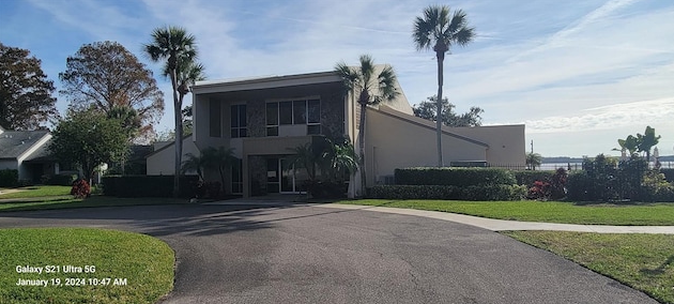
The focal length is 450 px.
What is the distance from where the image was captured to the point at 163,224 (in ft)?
44.6

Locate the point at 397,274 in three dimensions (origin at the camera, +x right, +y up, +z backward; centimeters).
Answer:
(94, -190, -703)

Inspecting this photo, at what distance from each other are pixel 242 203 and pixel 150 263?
12983mm

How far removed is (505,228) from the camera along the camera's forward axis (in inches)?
453

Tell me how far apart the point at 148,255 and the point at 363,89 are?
52.1 ft

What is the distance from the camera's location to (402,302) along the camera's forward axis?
5.67 meters

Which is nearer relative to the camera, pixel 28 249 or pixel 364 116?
pixel 28 249

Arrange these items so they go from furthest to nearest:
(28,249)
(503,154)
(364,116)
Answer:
(503,154) > (364,116) > (28,249)

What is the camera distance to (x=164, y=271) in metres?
7.23

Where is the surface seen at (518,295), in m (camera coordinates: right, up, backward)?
(2.35, -1.87, -5.87)

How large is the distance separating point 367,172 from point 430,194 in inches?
226

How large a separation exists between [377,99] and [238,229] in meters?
12.8

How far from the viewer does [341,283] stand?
21.6 feet

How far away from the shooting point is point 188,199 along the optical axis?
23.9 meters

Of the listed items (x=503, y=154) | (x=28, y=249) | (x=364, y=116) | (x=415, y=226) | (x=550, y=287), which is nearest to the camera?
(x=550, y=287)

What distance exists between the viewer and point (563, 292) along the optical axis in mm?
5990

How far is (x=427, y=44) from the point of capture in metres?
24.0

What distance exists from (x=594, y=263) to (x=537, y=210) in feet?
26.1

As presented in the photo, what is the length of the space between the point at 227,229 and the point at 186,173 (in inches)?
653

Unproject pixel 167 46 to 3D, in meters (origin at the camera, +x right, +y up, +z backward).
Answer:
(-8.64, 5.37, -23.14)

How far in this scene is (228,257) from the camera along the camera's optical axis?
8.44 m

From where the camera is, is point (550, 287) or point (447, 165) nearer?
point (550, 287)

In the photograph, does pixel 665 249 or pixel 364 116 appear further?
pixel 364 116
